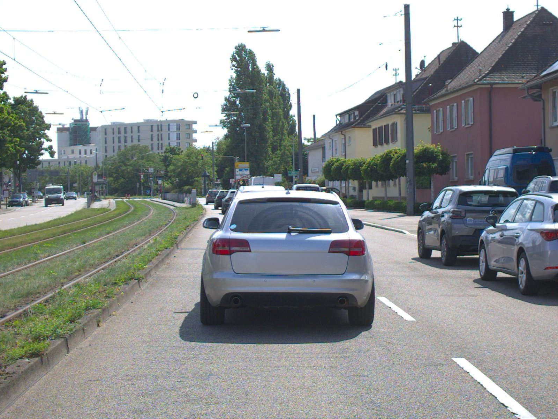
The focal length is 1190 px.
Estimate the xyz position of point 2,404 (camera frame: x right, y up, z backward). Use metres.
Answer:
(-1.79, -1.25, -7.72)

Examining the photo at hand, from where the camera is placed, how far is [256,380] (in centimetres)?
944

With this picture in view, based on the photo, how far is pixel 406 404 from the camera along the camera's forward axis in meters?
8.43

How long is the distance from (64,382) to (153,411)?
1.41 metres

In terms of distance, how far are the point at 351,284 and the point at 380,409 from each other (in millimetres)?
3413

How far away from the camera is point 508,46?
226ft

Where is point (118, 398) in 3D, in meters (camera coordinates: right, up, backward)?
(-1.15, -1.34, -8.51)

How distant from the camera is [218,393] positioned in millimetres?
8830

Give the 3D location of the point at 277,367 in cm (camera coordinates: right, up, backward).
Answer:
(-1, -132, -1010)

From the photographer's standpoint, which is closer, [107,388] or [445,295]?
[107,388]

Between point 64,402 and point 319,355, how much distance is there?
10.1ft

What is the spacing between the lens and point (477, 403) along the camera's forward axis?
8.51m

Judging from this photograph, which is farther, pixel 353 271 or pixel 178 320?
pixel 178 320

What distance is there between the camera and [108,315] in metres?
12.9

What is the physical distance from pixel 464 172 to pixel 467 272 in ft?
159

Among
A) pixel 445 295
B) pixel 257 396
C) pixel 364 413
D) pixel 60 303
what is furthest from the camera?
pixel 445 295

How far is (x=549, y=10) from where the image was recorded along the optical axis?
65.4m

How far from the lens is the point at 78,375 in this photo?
9.53 meters

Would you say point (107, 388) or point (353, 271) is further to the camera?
point (353, 271)

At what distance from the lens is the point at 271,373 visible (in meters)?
9.81

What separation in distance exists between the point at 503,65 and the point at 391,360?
54.4 metres

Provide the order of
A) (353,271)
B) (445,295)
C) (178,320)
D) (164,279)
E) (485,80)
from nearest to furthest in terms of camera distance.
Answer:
(353,271), (178,320), (445,295), (164,279), (485,80)

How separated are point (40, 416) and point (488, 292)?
35.4 feet
